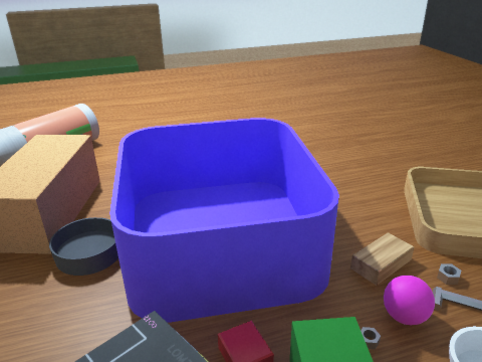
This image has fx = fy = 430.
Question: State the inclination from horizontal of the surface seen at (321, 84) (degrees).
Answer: 0 deg.

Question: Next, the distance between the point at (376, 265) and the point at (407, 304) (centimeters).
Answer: 7 cm.

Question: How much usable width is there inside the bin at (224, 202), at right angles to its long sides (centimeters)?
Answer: 20 cm.

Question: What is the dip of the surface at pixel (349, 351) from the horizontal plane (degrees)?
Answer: 0 deg.

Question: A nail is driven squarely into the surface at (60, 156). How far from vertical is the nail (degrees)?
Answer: 0 deg.

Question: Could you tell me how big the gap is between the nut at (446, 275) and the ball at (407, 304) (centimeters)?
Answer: 5 cm.

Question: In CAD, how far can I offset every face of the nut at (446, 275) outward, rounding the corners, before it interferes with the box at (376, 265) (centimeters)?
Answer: 3 cm.

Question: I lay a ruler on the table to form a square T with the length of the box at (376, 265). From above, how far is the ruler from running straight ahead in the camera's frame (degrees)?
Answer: 39 deg.

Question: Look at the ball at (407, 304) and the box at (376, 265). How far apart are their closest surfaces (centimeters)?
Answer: 2 cm.

